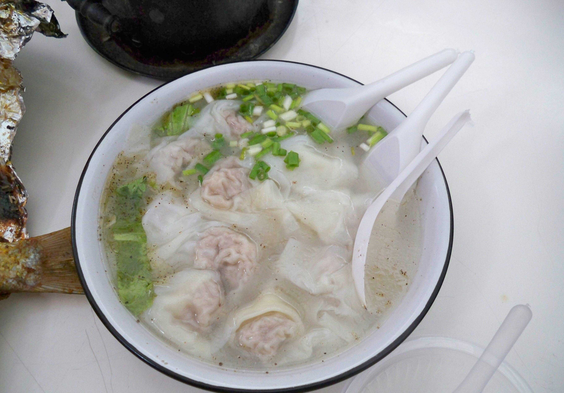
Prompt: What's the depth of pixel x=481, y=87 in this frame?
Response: 415 millimetres

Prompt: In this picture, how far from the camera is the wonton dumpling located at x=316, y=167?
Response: 341 millimetres

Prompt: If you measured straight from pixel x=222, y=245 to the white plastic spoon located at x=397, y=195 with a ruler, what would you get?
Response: 108 millimetres

